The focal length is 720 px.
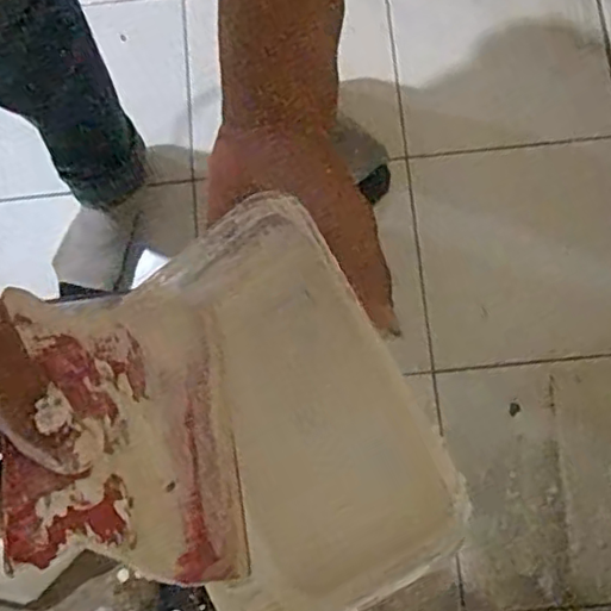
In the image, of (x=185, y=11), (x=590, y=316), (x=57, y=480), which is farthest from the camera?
(x=185, y=11)

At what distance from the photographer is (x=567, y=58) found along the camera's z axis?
1008mm

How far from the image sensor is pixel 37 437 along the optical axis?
0.820ft

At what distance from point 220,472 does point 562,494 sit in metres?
0.695

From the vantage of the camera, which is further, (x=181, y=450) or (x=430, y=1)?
(x=430, y=1)

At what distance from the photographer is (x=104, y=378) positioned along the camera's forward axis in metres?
0.294

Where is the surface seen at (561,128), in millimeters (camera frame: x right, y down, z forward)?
(355, -246, 997)

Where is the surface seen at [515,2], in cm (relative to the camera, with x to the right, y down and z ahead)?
(29.7, -42.8, 101.8)

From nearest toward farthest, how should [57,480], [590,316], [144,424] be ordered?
[57,480], [144,424], [590,316]

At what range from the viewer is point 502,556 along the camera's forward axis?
874 mm

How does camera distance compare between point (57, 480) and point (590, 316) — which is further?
point (590, 316)

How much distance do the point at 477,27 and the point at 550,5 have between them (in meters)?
0.109

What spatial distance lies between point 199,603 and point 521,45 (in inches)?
33.42

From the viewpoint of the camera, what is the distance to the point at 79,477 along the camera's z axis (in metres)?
0.269

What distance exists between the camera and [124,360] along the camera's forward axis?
30.5cm

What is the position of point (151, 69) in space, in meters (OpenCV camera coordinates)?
(-0.223, -0.342, 1.051)

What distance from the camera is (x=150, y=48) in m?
1.055

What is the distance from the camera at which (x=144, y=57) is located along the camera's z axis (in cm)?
105.2

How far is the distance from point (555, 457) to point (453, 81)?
53.4 centimetres

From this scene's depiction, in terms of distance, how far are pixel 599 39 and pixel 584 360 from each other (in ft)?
1.479

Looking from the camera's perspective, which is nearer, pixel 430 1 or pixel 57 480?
pixel 57 480

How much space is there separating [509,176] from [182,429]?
31.58 inches

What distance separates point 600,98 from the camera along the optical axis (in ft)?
3.244
